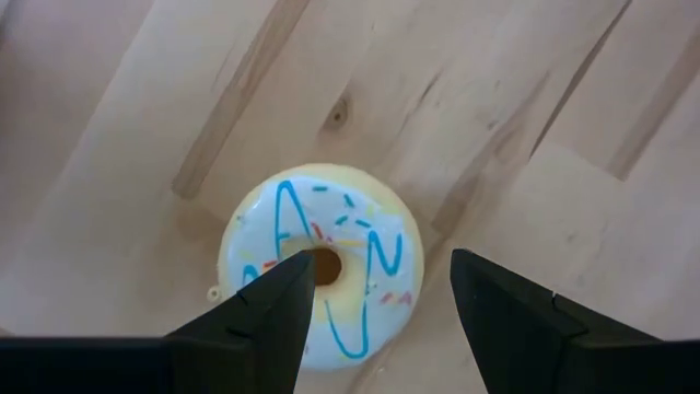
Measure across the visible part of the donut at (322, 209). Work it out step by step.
True span ≈ 7.8 cm
Opposite edges: (245, 197), (404, 324)
Span in pixels = √((404 - 245)² + (324 - 197)²) = 203 px
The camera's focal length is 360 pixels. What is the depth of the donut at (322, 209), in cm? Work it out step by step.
Distance = focal length · true span / span in pixels = 360 · 7.8 / 203 = 13.8 cm
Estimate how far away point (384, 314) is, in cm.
13.4
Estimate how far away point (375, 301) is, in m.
0.13
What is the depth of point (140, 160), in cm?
15.6
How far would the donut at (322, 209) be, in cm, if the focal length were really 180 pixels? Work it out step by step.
Distance = focal length · true span / span in pixels = 180 · 7.8 / 203 = 6.9 cm
